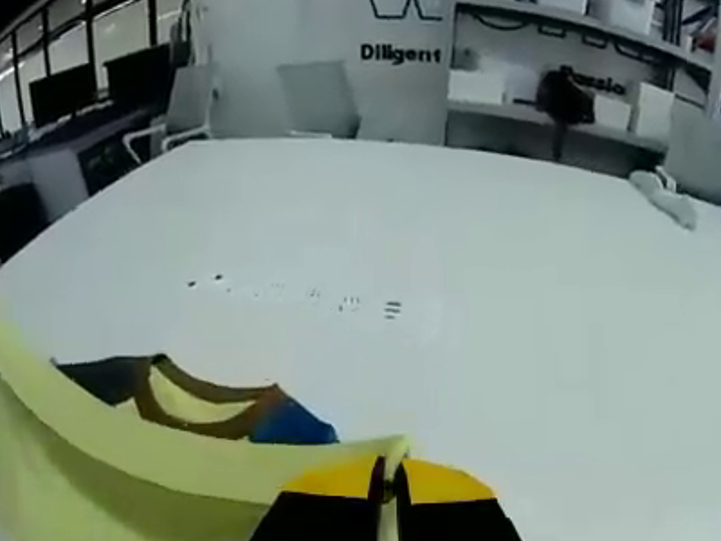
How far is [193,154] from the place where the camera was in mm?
855

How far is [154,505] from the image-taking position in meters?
0.176

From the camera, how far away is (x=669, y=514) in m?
0.158

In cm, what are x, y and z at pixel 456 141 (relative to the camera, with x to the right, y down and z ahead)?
(58.8, -80.2, 220.4)

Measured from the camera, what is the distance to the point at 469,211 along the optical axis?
21.34 inches

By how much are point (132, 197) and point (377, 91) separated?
201.5 centimetres

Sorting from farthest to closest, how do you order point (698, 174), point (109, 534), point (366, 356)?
1. point (698, 174)
2. point (366, 356)
3. point (109, 534)

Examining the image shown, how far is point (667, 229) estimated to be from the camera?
0.523 m

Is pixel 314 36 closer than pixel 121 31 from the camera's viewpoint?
Yes

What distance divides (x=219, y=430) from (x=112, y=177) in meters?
2.163

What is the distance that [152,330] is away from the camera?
33.9 cm

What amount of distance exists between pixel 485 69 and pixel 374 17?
33.69 inches

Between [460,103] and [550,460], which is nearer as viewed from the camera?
[550,460]

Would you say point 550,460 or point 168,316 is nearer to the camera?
point 550,460

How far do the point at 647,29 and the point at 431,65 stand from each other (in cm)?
135.2

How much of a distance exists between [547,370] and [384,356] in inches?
5.56

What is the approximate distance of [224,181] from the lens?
67.4 centimetres

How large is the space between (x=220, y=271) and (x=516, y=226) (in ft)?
1.308

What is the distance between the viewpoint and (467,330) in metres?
0.336

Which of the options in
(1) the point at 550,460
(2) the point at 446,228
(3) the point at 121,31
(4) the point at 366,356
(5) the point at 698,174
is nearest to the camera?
(1) the point at 550,460

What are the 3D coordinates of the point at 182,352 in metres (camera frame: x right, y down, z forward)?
(-0.163, 0.073, 0.315)

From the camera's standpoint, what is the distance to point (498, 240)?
1.549 feet

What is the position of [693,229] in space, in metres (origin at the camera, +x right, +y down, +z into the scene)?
(0.648, -0.088, 0.531)
